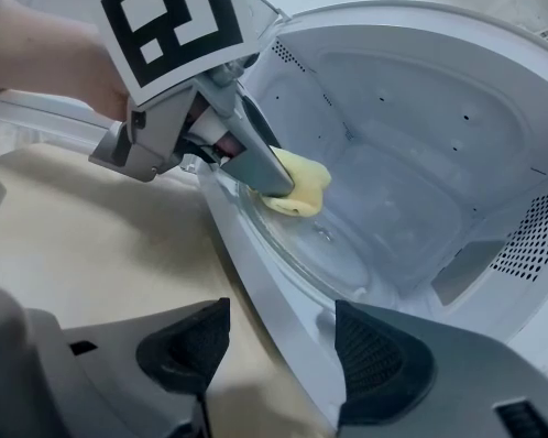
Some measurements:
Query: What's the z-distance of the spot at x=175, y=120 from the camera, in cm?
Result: That's 7.0 centimeters.
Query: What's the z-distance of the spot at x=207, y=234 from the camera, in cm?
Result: That's 16.7 centimeters.
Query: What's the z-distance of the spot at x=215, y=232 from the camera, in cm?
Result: That's 17.5 centimeters.
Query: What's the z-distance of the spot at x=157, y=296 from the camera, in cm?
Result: That's 9.5 centimeters.
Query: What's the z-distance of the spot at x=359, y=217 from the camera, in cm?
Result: That's 31.6 centimeters.
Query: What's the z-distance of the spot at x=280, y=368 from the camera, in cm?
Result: That's 9.5 centimeters.
